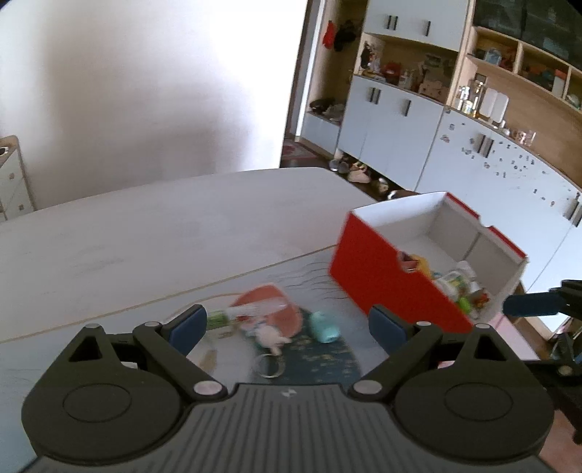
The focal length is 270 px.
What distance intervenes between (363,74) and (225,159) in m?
1.81

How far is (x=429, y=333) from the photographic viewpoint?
0.09 m

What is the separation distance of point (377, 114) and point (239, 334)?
91.46 inches

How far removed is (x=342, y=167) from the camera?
2.55 metres

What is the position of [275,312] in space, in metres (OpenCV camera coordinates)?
(-0.013, 0.072, 0.280)

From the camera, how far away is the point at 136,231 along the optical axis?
39.0 centimetres

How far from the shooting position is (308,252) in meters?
0.42

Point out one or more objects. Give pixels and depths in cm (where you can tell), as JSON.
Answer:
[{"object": "metal ring", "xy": [269, 365]}, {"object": "pink case", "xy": [290, 322], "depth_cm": 28.4}, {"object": "small white plush keychain", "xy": [271, 336], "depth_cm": 27.6}, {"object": "patterned mat", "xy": [316, 358], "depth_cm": 28.2}, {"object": "white table", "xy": [146, 225], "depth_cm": 40.4}]

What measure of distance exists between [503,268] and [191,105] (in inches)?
46.36

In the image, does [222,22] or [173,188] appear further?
[222,22]

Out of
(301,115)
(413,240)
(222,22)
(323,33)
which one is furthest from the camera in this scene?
(301,115)

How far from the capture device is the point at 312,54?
94.71 inches

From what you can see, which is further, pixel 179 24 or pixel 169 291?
pixel 179 24

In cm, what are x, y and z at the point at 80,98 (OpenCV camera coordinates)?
(-77.9, -54.5, 68.9)

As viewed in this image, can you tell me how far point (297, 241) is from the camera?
1.442 ft

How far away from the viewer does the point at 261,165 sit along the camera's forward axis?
4.564 ft

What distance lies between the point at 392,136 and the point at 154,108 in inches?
72.52

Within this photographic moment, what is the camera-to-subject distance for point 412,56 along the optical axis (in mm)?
1870
